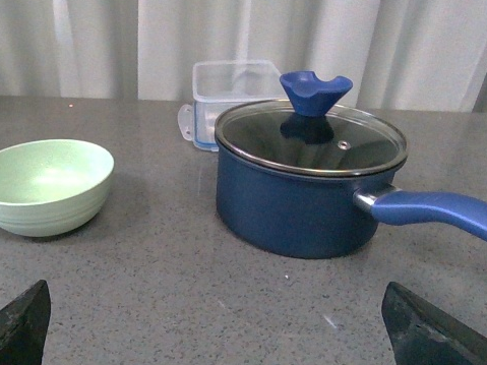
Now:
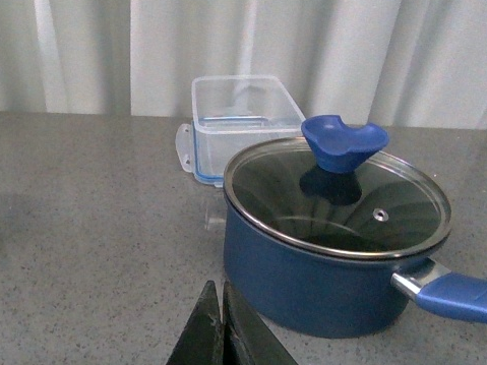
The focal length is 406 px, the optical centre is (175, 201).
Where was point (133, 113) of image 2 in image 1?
[140, 97]
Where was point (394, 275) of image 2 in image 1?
[356, 193]
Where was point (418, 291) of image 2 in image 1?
[373, 202]
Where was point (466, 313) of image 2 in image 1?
[408, 213]
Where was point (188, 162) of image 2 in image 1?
[188, 132]
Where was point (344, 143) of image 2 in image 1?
[314, 89]
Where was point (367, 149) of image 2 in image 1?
[333, 91]
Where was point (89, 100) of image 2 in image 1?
[100, 86]
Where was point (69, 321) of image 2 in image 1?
[81, 245]
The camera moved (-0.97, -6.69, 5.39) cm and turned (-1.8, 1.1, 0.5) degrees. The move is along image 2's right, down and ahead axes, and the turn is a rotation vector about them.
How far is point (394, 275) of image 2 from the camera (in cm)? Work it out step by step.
Match in image 1: (356, 193)
Lens distortion: small
With the camera's turn undone = (356, 193) rotated by (1.8, -1.1, -0.5) degrees = (347, 179)
Shift in y = 179 - 275 = -96 px
Pixels from centre = 179 - 201 = -22 px
Depth = (focal length · move down - pixels from centre · move ahead) / shift = (406 · (-6.69) - (-22) · 5.39) / (-96) = (-2716.14 - (-118.58)) / (-96) = -2597.56 / (-96) = 27.1 cm
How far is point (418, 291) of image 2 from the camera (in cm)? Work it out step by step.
Match in image 1: (373, 202)
Lens distortion: small
With the camera's turn undone = (373, 202) rotated by (1.8, -1.1, -0.5) degrees = (363, 188)
Shift in y = 188 - 291 = -103 px
Pixels from centre = 188 - 201 = -13 px
Depth = (focal length · move down - pixels from centre · move ahead) / shift = (406 · (-6.69) - (-13) · 5.39) / (-103) = (-2716.14 - (-70.07)) / (-103) = -2646.07 / (-103) = 25.7 cm
